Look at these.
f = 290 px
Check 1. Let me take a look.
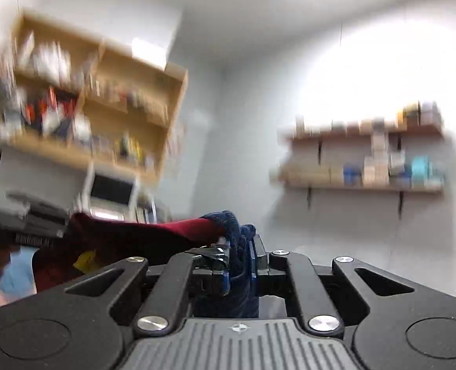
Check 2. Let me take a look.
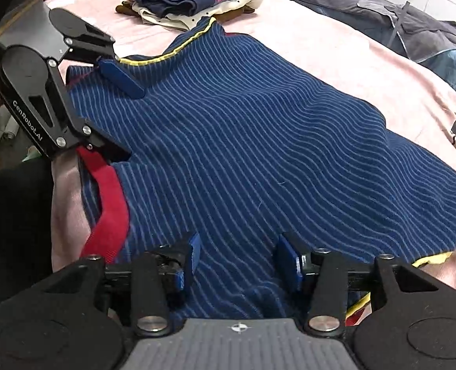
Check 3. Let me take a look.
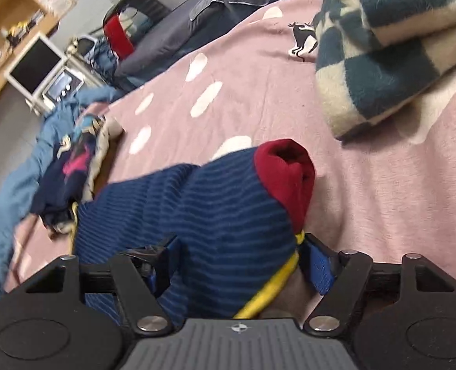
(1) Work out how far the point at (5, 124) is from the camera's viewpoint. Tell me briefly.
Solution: 1.64 m or so.
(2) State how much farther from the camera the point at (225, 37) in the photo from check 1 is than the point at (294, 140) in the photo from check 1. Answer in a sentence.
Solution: The point at (225, 37) in the photo from check 1 is 0.82 m farther back.
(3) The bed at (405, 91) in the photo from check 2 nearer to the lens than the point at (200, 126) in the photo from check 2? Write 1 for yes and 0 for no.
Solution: 0
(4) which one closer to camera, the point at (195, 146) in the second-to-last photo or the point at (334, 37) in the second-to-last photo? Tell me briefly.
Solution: the point at (195, 146) in the second-to-last photo
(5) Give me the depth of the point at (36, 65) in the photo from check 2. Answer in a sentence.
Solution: It's about 0.17 m away.
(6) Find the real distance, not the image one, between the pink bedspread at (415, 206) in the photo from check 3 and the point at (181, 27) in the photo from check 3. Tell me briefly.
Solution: roughly 1.28 m
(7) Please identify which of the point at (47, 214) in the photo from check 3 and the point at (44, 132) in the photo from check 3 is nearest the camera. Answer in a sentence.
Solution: The point at (47, 214) in the photo from check 3 is nearer.
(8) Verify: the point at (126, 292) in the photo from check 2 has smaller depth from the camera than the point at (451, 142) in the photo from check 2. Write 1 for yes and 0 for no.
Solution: 1
